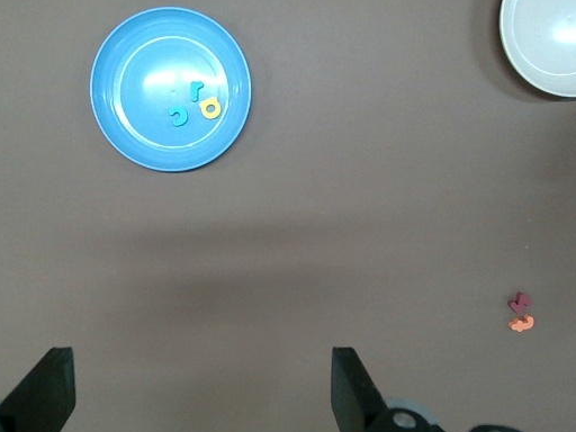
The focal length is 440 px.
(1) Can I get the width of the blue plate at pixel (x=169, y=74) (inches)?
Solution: Around 7.7 inches across.
